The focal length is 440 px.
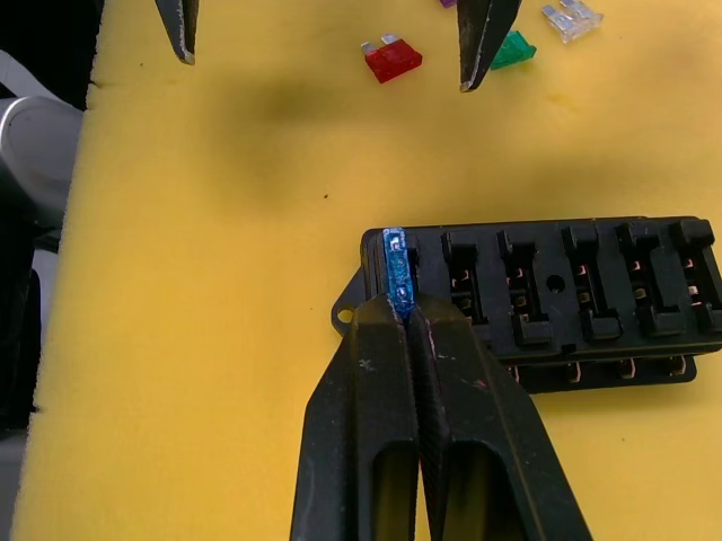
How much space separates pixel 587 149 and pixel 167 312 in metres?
0.160

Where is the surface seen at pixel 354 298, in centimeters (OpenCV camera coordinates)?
(-0.3, 0.9, 13.1)

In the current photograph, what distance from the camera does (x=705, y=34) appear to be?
193 mm

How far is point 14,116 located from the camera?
0.290 meters

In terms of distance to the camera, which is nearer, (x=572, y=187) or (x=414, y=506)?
(x=414, y=506)

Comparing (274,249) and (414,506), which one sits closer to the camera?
(414,506)

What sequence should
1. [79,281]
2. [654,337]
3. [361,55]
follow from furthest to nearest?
[361,55] → [79,281] → [654,337]

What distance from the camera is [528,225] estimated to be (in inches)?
4.60

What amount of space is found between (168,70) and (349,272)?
10.3 centimetres

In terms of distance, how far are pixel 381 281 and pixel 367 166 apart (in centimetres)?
5.4

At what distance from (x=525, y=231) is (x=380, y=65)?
8.8 cm

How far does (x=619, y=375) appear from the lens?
123 millimetres

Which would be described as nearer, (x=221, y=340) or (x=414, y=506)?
(x=414, y=506)

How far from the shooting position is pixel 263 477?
0.120 meters

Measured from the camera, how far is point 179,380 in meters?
0.127

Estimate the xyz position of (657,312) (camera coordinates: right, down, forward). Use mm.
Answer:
(74, 11, 108)

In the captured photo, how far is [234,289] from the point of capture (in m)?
0.136

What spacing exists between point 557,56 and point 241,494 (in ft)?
0.647

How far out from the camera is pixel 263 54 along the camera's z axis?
6.49 inches

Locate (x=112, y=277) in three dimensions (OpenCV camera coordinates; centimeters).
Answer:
(-7.8, 0.3, 13.5)

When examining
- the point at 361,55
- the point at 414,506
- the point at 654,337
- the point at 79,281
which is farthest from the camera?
the point at 361,55

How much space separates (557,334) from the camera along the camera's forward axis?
109mm

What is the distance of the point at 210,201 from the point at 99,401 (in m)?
0.069
